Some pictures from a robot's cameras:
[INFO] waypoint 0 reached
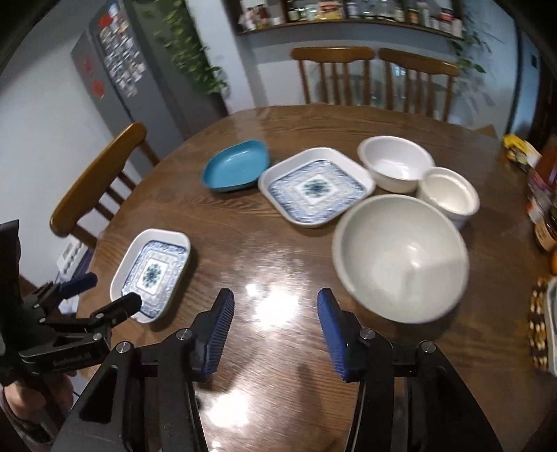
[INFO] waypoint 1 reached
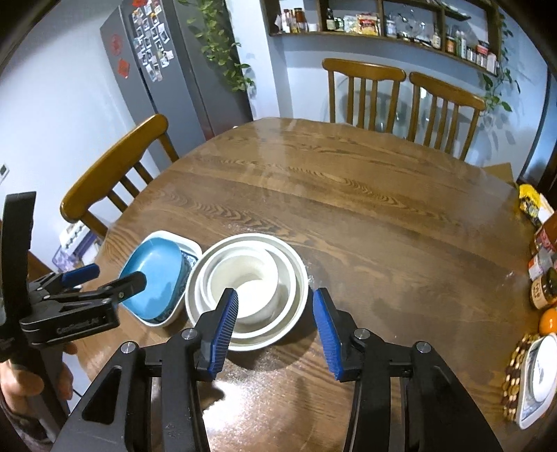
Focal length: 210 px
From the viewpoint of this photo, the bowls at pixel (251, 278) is 9.9 inches away.
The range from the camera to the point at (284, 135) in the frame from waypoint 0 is 16.6 inches.
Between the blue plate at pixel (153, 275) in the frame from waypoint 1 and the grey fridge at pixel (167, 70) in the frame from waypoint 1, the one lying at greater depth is the grey fridge.
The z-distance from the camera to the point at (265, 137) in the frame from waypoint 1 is 20.0 inches.
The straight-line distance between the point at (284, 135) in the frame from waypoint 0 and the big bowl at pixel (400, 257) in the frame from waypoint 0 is 13.5 inches.
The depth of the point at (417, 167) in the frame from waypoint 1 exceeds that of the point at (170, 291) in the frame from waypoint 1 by 4.1 inches.
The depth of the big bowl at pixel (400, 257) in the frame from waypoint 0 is 8.1 inches.
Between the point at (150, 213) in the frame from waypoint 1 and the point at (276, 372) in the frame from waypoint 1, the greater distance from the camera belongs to the point at (150, 213) in the frame from waypoint 1.
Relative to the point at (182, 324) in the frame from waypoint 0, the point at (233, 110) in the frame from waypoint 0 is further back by 40.1 inches.
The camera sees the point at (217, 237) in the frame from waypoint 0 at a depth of 11.7 inches.
